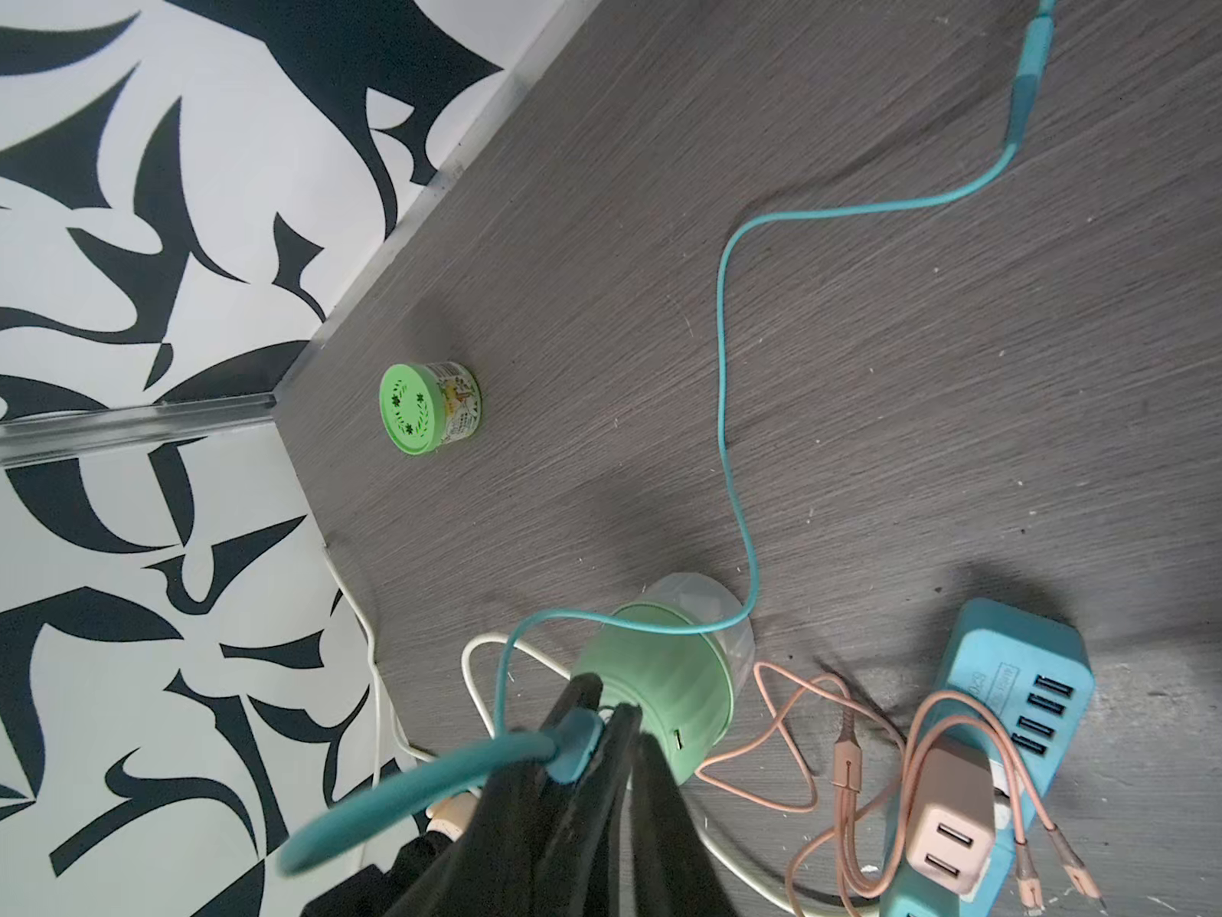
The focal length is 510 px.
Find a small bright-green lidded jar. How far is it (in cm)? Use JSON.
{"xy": [426, 405], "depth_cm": 39.3}
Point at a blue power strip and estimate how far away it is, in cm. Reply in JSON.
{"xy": [1014, 677], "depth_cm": 23.5}
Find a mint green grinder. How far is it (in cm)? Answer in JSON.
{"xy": [657, 684], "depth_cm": 25.5}
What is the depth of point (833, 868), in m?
0.34
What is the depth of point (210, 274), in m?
0.43
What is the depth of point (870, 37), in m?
0.24
